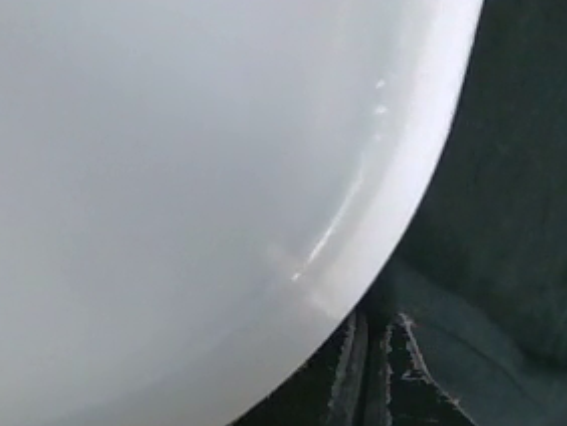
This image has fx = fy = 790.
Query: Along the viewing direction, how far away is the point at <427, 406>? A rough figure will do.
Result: 9 centimetres.
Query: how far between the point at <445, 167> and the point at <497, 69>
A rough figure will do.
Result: 4 centimetres.
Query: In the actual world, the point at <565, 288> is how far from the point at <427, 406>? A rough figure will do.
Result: 29 centimetres.
